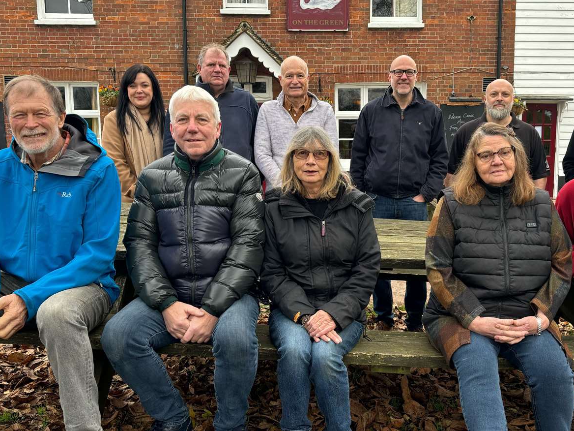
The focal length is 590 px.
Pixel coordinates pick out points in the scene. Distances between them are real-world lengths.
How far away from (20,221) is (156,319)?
852 millimetres

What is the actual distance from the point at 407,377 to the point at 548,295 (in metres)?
1.44

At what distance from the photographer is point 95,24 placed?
12073 mm

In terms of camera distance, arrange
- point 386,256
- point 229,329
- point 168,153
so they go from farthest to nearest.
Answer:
point 168,153 → point 386,256 → point 229,329

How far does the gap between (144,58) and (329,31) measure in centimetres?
373

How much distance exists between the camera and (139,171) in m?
4.60

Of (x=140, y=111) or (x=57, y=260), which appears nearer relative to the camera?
(x=57, y=260)

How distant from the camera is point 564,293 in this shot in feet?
9.38

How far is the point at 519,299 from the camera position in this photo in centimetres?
288

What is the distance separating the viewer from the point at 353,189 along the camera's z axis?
316 cm

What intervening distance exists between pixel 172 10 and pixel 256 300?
10111 millimetres

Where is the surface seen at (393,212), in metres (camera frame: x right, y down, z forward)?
(0.88, -0.03, 4.83)

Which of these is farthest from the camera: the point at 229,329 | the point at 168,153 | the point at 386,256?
the point at 168,153

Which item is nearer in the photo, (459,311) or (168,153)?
(459,311)

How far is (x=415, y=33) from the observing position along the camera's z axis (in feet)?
39.5

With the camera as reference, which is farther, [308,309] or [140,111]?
[140,111]

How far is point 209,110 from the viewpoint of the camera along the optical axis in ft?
10.4

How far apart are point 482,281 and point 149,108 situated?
287cm

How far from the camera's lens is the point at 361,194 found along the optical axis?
10.3 ft

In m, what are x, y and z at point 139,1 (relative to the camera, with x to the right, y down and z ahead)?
(-2.88, -4.20, 12.02)

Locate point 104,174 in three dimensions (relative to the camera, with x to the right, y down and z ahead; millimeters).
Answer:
(-946, -212, 3182)

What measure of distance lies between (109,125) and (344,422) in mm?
2874

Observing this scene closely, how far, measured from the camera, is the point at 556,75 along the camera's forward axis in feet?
40.0
